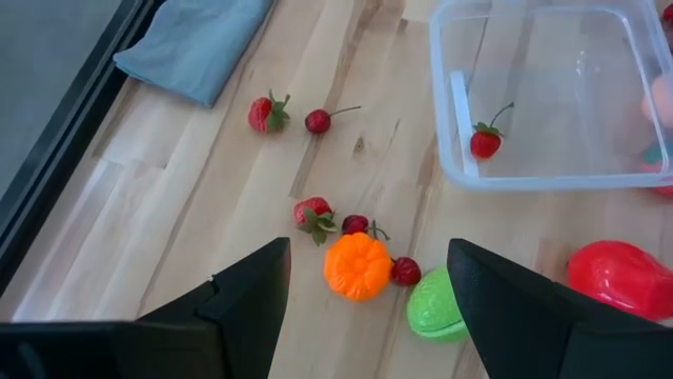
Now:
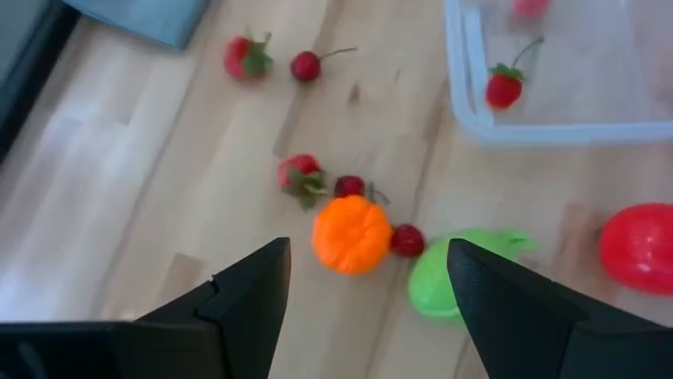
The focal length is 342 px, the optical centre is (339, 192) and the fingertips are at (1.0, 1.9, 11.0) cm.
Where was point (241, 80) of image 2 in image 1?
[264, 133]
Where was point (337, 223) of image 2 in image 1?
[345, 256]
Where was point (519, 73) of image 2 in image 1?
[497, 130]
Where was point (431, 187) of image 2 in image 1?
[425, 225]
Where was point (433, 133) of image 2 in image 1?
[427, 177]
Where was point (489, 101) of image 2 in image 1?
[472, 153]
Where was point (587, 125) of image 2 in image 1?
[554, 175]
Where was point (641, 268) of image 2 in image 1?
[603, 297]
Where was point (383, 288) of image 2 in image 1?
[384, 315]
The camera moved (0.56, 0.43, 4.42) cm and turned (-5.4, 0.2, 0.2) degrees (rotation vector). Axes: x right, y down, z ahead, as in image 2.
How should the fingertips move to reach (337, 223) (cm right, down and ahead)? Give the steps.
Same point in image 1: (345, 256)
Lens distortion: small
Corrected for the turn = (345, 256) rotated by (5.4, -0.2, -0.2) degrees = (344, 223)
Shift in x = 344 − 337 = 7 px, too small to triangulate
Depth by eye ≈ 21.8 cm
Right of the camera = (x − centre x) × depth / focal length = (337 − 339) × 21.8 / 342 = -0.1 cm
Down from the camera = (y − centre y) × depth / focal length = (223 − 192) × 21.8 / 342 = 2.0 cm
From the fingertips = (right, down, depth) − fingertips = (-0.1, 2.0, 21.8) − (1.0, 1.9, 11.0) = (-1.1, 0.1, 10.8) cm
Would the fingertips close on that exact spot? no
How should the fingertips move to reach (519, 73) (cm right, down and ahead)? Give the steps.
Same point in image 1: (497, 130)
Lens distortion: small
Corrected for the turn = (497, 130) rotated by (5.4, -0.2, -0.2) degrees = (499, 96)
Shift in y = 96 − 73 = 23 px
Pixels from centre = 96 − 192 = -96 px
Depth = (focal length × move down − pixels from centre × move ahead) / shift = (342 × 0.43 − (-96) × 4.42) / 23 = (147.06 − (-424.32)) / 23 = 571.38 / 23 = 24.8 cm
Right of the camera ≈ 13.3 cm
Down from the camera ≈ -8.8 cm
From the fingertips = (right, down, depth) − fingertips = (13.3, -8.8, 24.8) − (1.0, 1.9, 11.0) = (12.3, -10.7, 13.8) cm
Would the fingertips close on that exact spot? no
